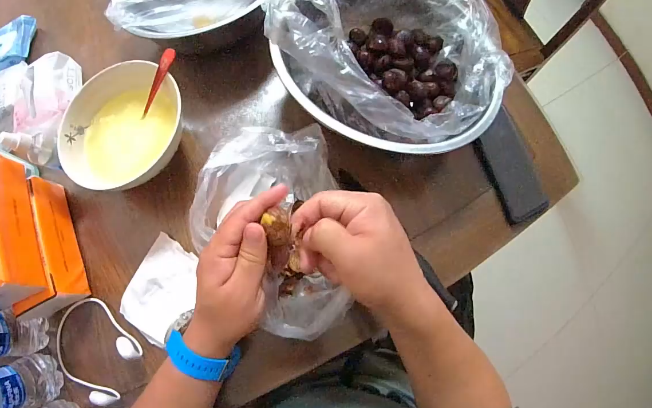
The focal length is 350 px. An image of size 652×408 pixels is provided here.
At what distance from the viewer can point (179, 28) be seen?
0.374m

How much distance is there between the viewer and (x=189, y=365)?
0.881 feet

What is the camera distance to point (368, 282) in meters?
0.254

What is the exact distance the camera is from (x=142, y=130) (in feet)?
1.161

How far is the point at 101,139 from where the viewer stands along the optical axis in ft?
1.138

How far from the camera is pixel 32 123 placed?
337mm

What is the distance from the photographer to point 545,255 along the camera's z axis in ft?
4.285

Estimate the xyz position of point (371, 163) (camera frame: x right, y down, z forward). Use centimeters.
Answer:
(5.4, -4.8, 41.4)

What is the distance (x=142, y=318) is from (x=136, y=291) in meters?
0.034

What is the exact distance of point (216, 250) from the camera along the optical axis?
0.266 m

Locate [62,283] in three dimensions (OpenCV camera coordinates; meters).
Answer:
(-0.287, 0.081, 0.300)

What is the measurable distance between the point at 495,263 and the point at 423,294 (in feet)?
4.176

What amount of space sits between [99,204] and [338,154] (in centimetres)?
31.1

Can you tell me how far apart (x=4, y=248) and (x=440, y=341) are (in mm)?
414

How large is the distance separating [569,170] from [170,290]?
58.1 cm

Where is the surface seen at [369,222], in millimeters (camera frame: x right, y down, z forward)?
(33, 13, 263)

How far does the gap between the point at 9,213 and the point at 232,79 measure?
0.320 metres

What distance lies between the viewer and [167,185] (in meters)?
0.397
